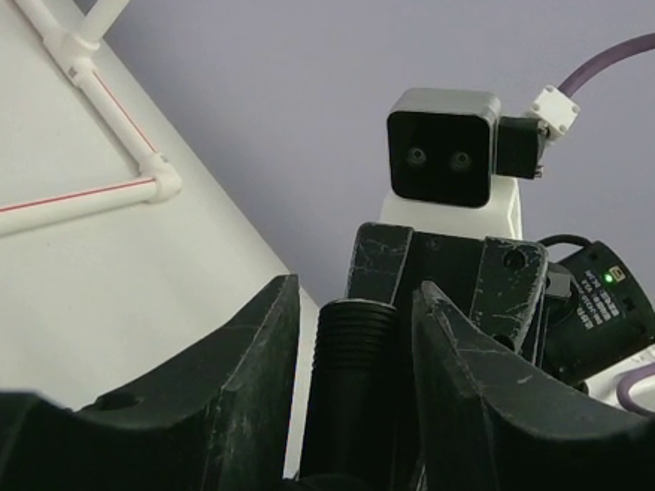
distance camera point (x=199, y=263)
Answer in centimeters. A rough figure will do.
It's roughly 65 cm from the lens.
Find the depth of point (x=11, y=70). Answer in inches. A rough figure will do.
24 in from the camera.
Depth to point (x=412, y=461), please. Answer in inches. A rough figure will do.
About 6 in.
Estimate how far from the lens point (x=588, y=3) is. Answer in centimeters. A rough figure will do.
That's 61 cm.
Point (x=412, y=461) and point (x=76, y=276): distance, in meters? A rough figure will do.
It's about 0.43 m.
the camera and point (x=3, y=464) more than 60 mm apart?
No
